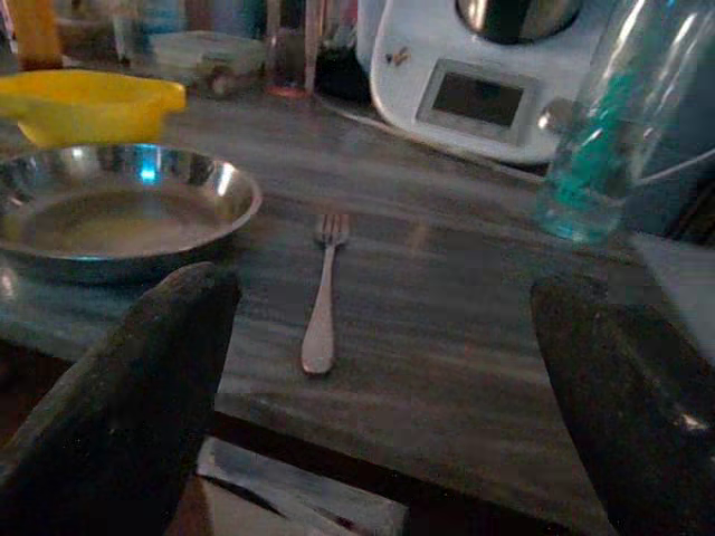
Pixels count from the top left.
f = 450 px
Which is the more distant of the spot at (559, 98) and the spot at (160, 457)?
the spot at (559, 98)
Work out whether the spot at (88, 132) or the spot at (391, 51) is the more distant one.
the spot at (391, 51)
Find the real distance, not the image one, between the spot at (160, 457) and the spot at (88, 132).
approximately 12.8 inches
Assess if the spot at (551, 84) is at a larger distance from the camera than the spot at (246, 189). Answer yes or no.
yes
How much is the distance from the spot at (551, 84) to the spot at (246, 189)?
approximately 15.6 inches
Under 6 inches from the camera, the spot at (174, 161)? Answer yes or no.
no
